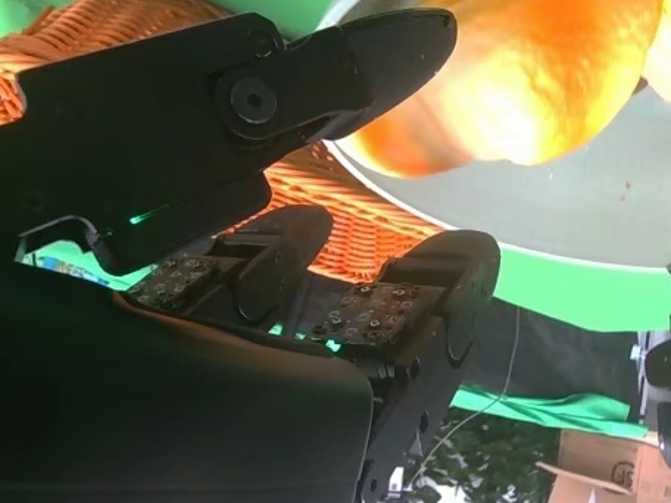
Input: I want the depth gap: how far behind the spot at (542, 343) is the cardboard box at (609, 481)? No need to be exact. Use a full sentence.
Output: The difference in camera distance, the cardboard box at (609, 481) minus the spot at (542, 343), is 3 ft.
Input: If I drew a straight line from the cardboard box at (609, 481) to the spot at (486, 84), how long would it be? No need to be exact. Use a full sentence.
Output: A straight line from the cardboard box at (609, 481) to the spot at (486, 84) would be 7 ft long.
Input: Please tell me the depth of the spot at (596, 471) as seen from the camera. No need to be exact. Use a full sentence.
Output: The picture puts the spot at (596, 471) at a depth of 7 ft.
